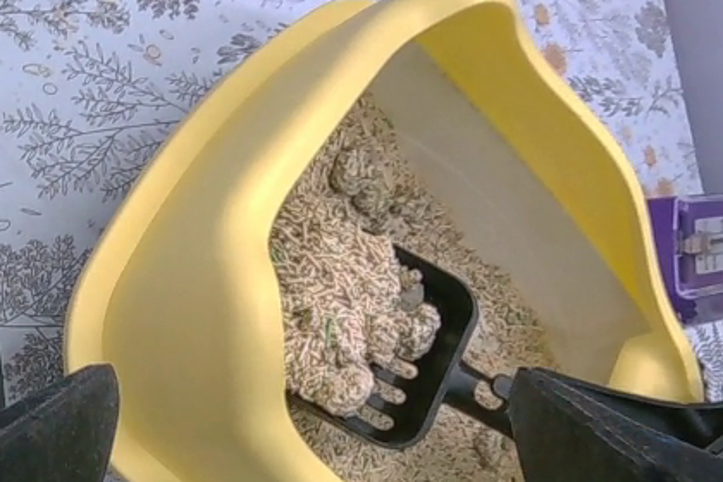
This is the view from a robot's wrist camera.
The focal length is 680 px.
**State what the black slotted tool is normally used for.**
It is normally used for scooping clumps out of litter while loose bits fall through the slots.

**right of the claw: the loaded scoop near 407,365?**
Yes

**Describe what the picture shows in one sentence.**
A black slotted scoop holds clumped pellet litter inside a yellow high-sided litter box on a surface with a botanical print.

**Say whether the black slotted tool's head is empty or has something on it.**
It has something on it.

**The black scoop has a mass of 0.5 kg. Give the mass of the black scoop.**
The black scoop has a mass of 0.5 kg.

